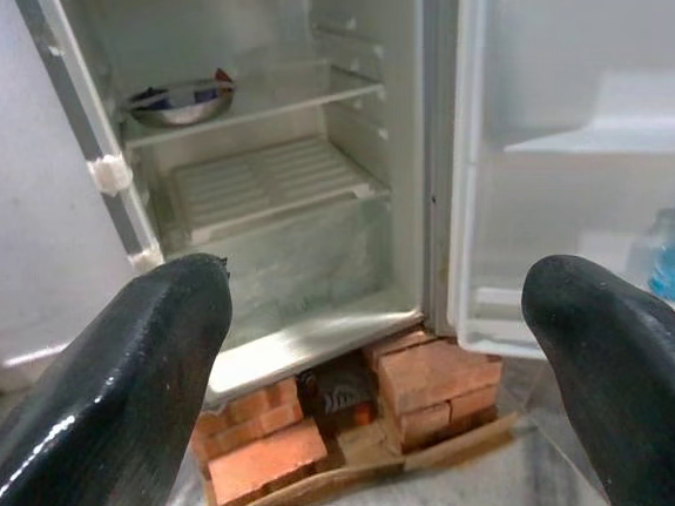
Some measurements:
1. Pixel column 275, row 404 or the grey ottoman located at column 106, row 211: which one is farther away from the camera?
not in view
2. Locate the metal bowl with one point.
column 181, row 99
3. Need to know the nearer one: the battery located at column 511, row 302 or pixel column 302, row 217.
battery not visible
4. How far does the camera sit from pixel column 46, row 213? Give it in inches.
37.1
